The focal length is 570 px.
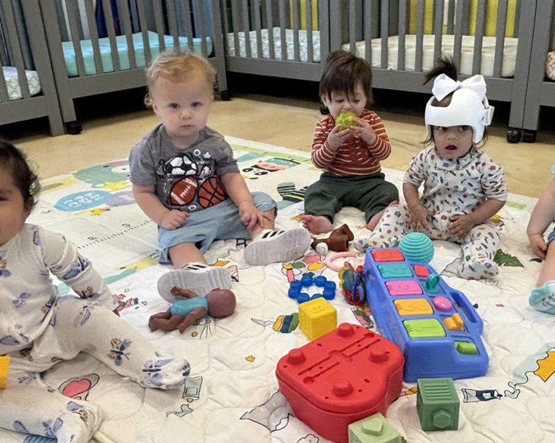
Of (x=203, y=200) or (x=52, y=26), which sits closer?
(x=203, y=200)

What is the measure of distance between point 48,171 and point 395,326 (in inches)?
70.0

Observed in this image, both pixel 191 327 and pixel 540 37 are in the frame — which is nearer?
pixel 191 327

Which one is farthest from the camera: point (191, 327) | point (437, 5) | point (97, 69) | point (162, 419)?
point (97, 69)

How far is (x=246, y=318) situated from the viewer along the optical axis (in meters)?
1.22

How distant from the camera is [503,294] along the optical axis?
4.05 feet

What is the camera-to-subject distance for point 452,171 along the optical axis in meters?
1.41

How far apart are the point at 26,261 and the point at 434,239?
3.23 feet

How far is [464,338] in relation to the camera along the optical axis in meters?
1.00

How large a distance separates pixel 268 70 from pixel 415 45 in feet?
3.15

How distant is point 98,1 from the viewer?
348 centimetres

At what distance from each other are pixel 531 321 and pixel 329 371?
485mm

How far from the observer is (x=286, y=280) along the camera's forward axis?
53.3 inches

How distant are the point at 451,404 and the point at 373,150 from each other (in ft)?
3.22

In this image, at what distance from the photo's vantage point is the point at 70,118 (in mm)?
2957

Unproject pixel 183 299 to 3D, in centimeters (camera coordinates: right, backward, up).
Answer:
(-20, -125, -17)

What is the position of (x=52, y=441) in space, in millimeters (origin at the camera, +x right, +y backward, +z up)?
(-353, -935, -347)

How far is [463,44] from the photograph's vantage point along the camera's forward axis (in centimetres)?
285

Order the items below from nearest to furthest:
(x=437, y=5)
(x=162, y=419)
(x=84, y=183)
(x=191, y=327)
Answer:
(x=162, y=419) → (x=191, y=327) → (x=84, y=183) → (x=437, y=5)

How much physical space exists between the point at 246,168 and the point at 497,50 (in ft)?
3.97

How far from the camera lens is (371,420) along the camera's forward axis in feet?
2.70

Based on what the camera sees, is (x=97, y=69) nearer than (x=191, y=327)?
No

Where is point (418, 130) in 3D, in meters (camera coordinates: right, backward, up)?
(0.68, -2.71, 0.44)
